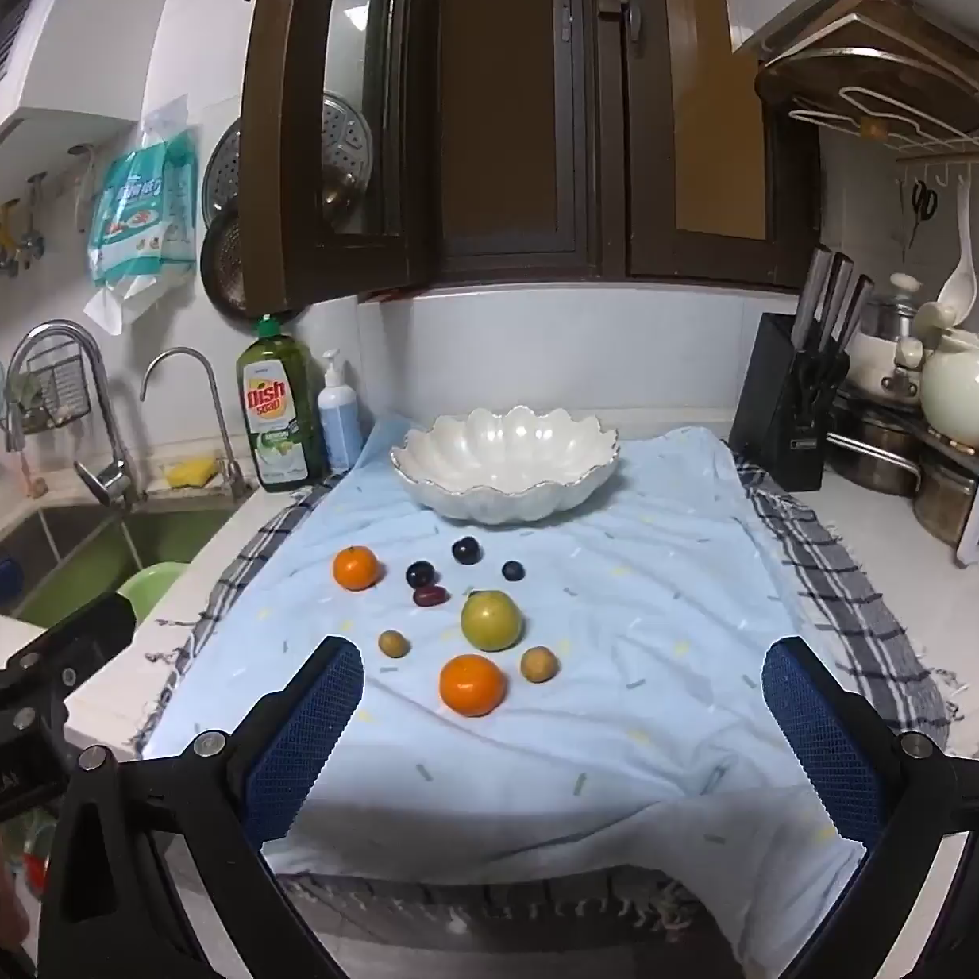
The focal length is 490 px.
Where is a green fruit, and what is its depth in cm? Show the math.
Location: (491, 622)
Opposite edges: (460, 621), (522, 621)
Apparent size = 522 - 460 = 62 px
Physical size ~ 4.9 cm
Depth = focal length * physical size / apparent size = 490 * 4.9 / 62 = 38.7 cm
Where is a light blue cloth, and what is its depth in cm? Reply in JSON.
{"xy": [650, 754], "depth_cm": 27.6}
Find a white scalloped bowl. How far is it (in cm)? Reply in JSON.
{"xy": [487, 468], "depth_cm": 68.9}
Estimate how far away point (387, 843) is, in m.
0.220
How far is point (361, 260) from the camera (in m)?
0.505
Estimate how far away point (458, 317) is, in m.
0.680
